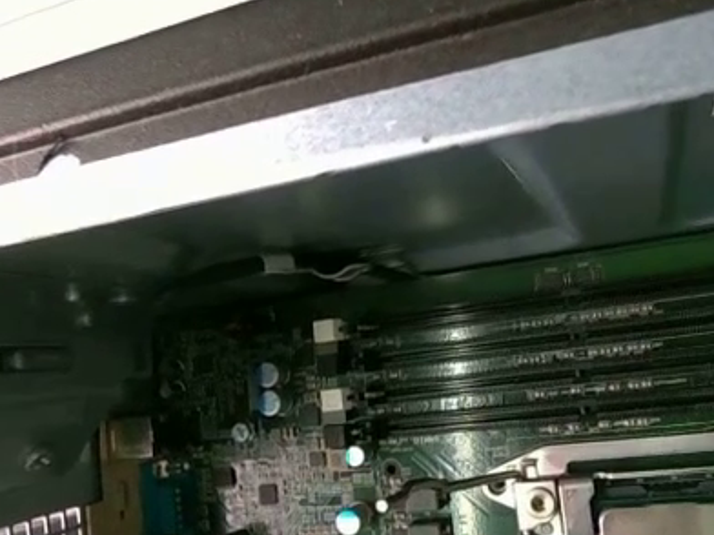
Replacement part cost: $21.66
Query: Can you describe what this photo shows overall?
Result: The photo looks down into an open computer case with a green circuit board inside. Long dark slots run side by side on the right, small electronic parts crowd the lower left, and part of a metal bracket shows at the lower right. A pale metal edge of the case crosses the upper part of the view.
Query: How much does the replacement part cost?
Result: $21.66
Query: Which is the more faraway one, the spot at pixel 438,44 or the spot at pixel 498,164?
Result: spot at pixel 498,164
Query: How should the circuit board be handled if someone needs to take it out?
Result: Disconnect the power, discharge any static, and hold the board by its edges.
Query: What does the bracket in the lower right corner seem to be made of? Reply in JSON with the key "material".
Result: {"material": "metal"}
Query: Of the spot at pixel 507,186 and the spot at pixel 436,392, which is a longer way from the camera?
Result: spot at pixel 436,392
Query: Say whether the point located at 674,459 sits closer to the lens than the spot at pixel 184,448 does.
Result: Yes
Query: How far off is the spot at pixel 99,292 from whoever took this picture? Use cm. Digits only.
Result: 18.6
